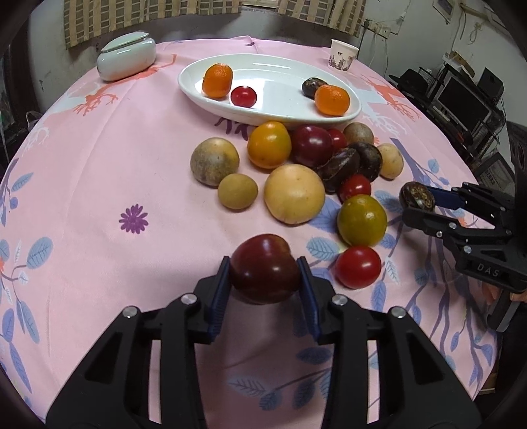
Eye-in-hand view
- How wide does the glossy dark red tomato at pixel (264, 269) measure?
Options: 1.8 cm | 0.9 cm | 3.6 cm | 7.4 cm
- 3.6 cm
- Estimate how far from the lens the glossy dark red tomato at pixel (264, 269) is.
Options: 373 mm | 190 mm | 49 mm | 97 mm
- 97 mm
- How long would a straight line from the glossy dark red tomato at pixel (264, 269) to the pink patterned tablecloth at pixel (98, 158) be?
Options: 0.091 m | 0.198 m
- 0.198 m
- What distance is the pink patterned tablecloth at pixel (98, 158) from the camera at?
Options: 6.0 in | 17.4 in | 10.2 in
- 6.0 in
